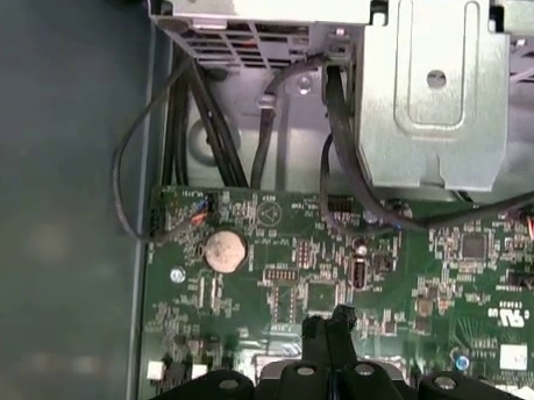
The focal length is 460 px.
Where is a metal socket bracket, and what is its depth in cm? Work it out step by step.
Pixel: (435, 63)
Edge pixels: (362, 54), (507, 58)
Span in pixels = √((507 − 362)² + (58 − 54)²) = 145 px
Physical span ≈ 4.8 cm
Depth = focal length × physical span / span in pixels = 460 × 4.8 / 145 = 15.2 cm
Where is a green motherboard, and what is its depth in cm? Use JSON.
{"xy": [471, 298], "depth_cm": 23.0}
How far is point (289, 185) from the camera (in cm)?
24.7
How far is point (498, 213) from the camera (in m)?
0.223
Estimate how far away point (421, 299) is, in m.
0.228
